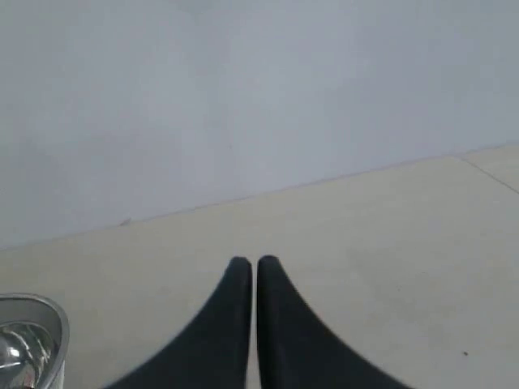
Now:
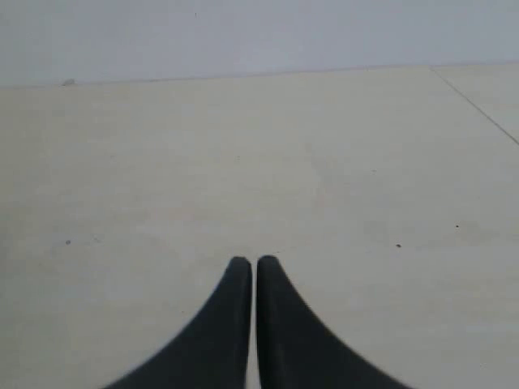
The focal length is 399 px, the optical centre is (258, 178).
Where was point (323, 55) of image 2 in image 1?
[352, 163]
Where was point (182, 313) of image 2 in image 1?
out of view
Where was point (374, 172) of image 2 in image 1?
[424, 276]
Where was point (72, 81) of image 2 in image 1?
[132, 222]
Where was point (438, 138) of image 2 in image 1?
[482, 230]
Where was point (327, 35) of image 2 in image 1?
[352, 145]
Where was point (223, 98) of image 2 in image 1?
[266, 217]
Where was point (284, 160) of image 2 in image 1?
[332, 274]
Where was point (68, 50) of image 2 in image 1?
[127, 197]
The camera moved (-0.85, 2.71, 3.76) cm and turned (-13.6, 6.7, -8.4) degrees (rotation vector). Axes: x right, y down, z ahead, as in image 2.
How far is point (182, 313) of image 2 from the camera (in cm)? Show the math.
Same point in image 1: out of view, so can't triangulate
Depth ≈ 29.5 cm
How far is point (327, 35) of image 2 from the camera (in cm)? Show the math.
Same point in image 1: (352, 145)
Lens distortion: small
Corrected for the turn = (352, 145) rotated by (13.6, -6.7, 8.4) degrees = (318, 59)
Shift in y = 59 - 35 = 24 px
Pixels from centre = 59 - 178 = -119 px
Depth = (focal length * move down - pixels from centre * move ahead) / shift = (399 * 2.71 - (-119) * 3.76) / 24 = (1081.29 - (-447.44)) / 24 = 1528.73 / 24 = 63.7 cm
